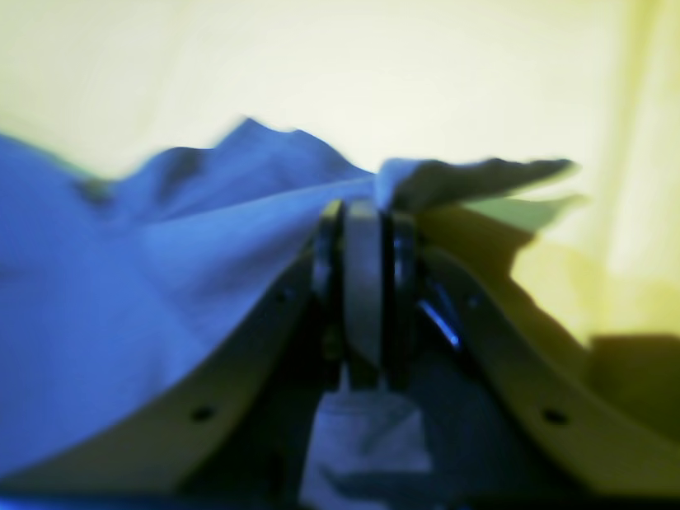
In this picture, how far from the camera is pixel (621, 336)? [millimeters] 176 mm
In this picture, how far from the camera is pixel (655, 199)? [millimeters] 182 mm
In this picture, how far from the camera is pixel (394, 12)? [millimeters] 230 mm
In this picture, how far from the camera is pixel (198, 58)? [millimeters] 259 mm
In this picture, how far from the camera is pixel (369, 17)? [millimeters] 234 mm
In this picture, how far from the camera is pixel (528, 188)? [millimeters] 193 mm
